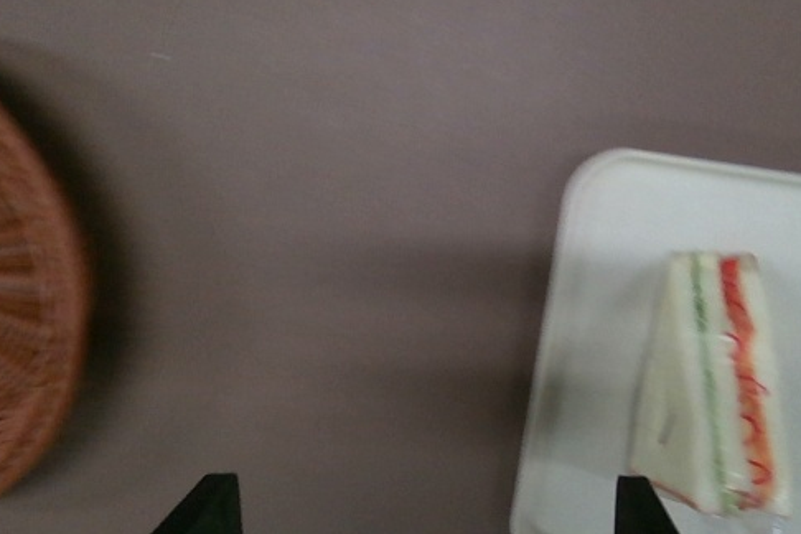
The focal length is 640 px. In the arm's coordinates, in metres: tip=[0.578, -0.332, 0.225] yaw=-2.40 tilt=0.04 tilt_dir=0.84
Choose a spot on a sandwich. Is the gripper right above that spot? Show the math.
Sandwich: pixel (712, 383)
Spot straight below the gripper: (474, 302)
Error right in the image ≈ 0.123 m
Error up in the image ≈ -0.029 m
Image right, in the arm's axes = (cos(yaw), sin(yaw)) = (cos(-2.40), sin(-2.40)) = (-0.737, -0.675)
Image up, in the arm's axes = (-sin(yaw), cos(yaw)) = (0.675, -0.737)
Move = error right · image right + error up · image up = 0.123 · (-0.737, -0.675) + (-0.029) · (0.675, -0.737) = (-0.110, -0.062) m
New position = tip + move = (0.578, -0.332) + (-0.110, -0.062) = (0.468, -0.394) m
Length of the move = √((-0.110)² + (-0.062)²) = 0.126 m
Lined up (within 0.02 m)? 0.126 ≥ 0.02, so no
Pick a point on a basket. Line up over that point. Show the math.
Basket: pixel (7, 353)
Spot straight below the gripper: (474, 302)
Error right in the image ≈ -0.286 m
Error up in the image ≈ -0.028 m
Image right, in the arm's axes = (cos(yaw), sin(yaw)) = (cos(-2.40), sin(-2.40)) = (-0.737, -0.675)
Image up, in the arm's axes = (-sin(yaw), cos(yaw)) = (0.675, -0.737)
Move = error right · image right + error up · image up = -0.286 · (-0.737, -0.675) + (-0.028) · (0.675, -0.737) = (0.192, 0.214) m
New position = tip + move = (0.578, -0.332) + (0.192, 0.214) = (0.770, -0.118) m
Length of the move = √(0.192² + 0.214²) = 0.288 m
Already lined up (within 0.02 m)? 0.288 ≥ 0.02, so no
